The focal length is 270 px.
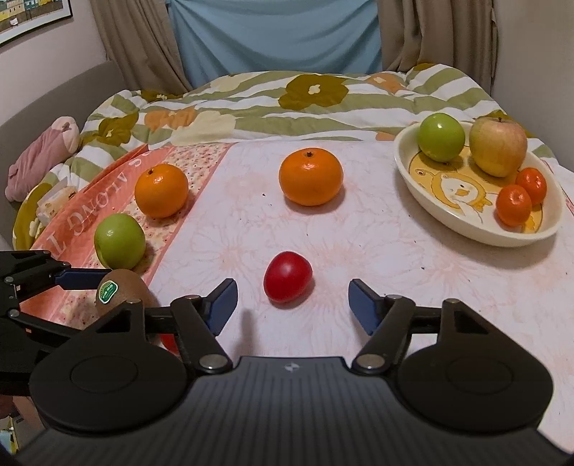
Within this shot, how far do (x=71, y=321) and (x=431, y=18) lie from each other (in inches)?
56.26

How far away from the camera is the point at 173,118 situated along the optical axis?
0.918 m

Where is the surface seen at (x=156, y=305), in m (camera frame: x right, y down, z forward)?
(-0.105, 0.065, 0.183)

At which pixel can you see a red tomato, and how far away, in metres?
(287,280), 0.172 metres

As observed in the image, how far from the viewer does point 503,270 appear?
0.164m

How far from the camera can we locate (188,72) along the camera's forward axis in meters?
1.367

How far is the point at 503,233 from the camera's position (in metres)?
0.148

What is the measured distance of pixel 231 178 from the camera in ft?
0.983

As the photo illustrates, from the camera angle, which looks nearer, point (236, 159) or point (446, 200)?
point (446, 200)

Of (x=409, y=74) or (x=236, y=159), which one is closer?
(x=236, y=159)

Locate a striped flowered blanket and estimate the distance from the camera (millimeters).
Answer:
(287, 104), 876 millimeters

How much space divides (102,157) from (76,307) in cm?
80.7

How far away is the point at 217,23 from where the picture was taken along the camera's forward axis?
3.826 ft

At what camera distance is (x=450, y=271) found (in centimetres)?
17.6

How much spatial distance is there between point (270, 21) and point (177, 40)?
22.65 inches

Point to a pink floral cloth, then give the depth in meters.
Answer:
[358, 233], 0.217 meters

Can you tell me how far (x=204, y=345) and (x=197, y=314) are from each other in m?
0.020

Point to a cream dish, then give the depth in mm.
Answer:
[477,229], 161 mm

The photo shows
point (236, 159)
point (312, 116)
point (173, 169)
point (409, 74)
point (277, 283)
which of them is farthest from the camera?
point (409, 74)

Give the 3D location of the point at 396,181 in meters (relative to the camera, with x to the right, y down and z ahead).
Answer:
(0.108, -0.042, 0.258)

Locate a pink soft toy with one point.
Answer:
(39, 157)

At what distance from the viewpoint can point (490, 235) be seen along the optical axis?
0.155 m
